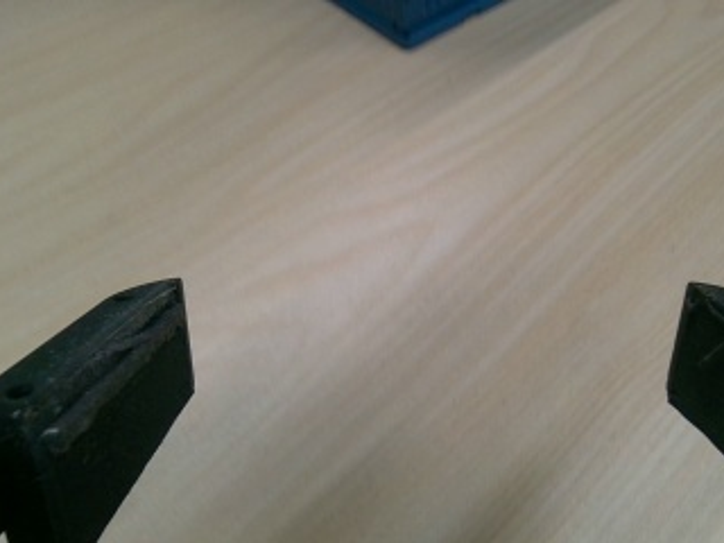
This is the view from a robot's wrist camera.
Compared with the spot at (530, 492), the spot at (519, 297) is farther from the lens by 3.2 cm.
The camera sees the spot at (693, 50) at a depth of 22.5 cm.
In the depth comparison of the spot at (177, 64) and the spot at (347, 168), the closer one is the spot at (347, 168).
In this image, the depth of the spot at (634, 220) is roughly 17.3 cm.
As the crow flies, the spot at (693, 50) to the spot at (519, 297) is 16.9 cm.
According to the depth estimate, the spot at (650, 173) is 18.4 cm from the camera.
